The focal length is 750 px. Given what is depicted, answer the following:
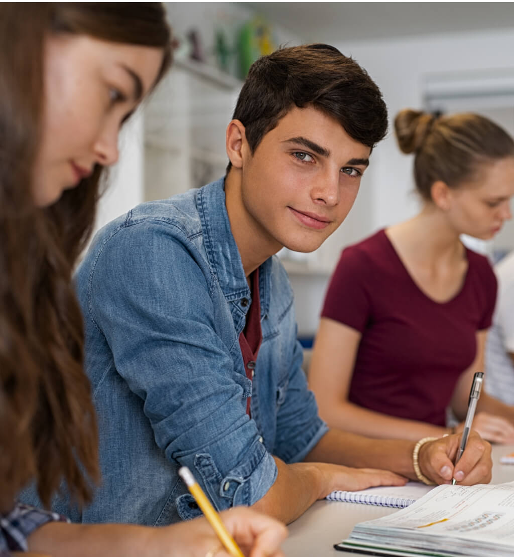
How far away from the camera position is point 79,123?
615 mm

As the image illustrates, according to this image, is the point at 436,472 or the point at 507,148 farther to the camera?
the point at 507,148

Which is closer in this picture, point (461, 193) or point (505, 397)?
point (461, 193)

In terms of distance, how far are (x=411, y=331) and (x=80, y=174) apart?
1241 mm

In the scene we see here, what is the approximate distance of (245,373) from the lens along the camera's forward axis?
1.09m

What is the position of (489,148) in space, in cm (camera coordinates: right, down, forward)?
(58, -33, 187)

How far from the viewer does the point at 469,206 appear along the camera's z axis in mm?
1879

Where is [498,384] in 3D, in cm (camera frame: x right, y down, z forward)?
(75, 33, 230)

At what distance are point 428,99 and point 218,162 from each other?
5.98 feet

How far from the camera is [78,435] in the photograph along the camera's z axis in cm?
72

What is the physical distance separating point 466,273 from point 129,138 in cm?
126

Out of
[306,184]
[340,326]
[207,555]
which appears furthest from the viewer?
[340,326]

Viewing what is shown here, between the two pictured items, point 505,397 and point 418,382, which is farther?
point 505,397

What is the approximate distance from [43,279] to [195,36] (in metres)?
2.65

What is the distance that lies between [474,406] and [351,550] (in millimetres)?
453

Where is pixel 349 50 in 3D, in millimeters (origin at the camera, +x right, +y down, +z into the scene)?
(558, -1372, 4492)

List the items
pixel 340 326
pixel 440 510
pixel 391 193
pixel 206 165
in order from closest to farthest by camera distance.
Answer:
pixel 440 510 < pixel 340 326 < pixel 206 165 < pixel 391 193

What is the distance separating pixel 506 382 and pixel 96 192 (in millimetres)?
1833

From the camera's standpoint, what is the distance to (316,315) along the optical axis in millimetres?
4602

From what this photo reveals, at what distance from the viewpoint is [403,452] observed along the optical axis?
120 cm

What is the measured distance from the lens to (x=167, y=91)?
2855 mm

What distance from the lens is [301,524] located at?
92 cm

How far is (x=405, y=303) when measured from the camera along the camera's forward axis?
1.81m
